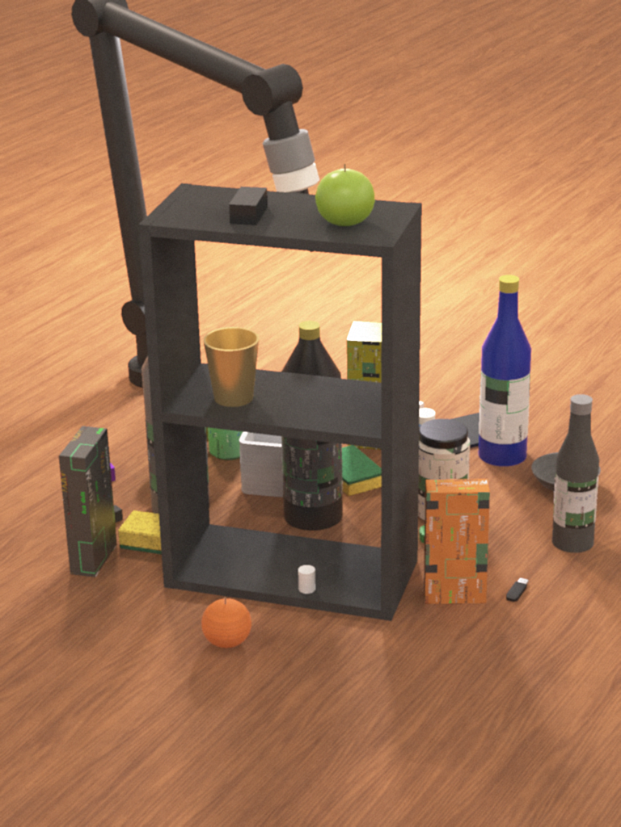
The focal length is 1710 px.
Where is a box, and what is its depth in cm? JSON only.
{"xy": [456, 541], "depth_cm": 228.2}
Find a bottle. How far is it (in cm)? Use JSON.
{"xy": [576, 482], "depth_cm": 238.4}
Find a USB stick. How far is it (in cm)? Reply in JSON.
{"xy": [517, 590], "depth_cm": 234.0}
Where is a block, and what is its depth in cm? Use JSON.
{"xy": [248, 205], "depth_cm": 210.9}
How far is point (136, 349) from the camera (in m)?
3.071
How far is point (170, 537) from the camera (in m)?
2.335
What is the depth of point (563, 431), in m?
2.762
